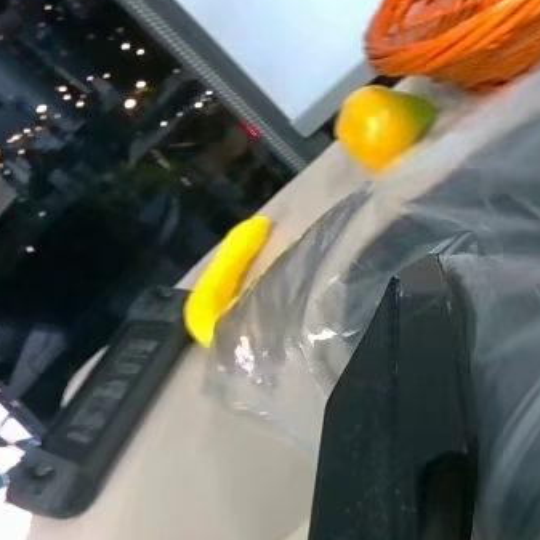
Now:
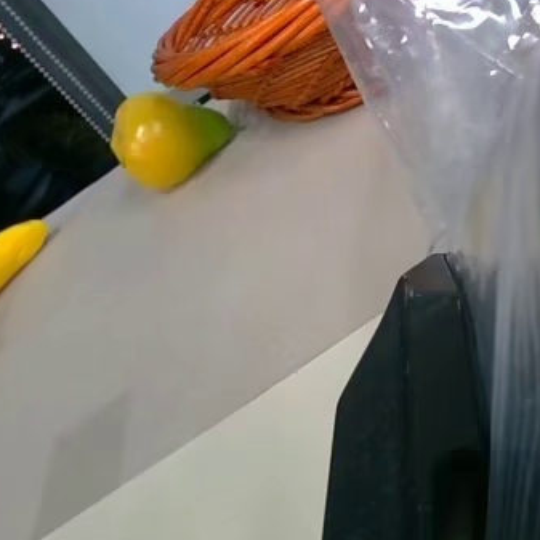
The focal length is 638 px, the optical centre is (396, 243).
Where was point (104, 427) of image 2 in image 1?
hidden
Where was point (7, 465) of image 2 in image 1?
hidden
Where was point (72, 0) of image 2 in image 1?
[235, 30]
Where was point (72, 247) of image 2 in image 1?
[302, 232]
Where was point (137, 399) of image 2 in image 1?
hidden
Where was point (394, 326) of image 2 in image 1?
on the gripper
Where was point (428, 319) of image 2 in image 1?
on the gripper
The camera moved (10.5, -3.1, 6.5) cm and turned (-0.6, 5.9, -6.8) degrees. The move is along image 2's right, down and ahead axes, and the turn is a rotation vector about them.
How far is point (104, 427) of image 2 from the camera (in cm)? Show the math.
In image 1: hidden, so can't triangulate
Depth by eye: about 27.1 cm
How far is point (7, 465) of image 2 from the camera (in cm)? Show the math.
In image 1: hidden, so can't triangulate
Depth by eye: about 29.1 cm
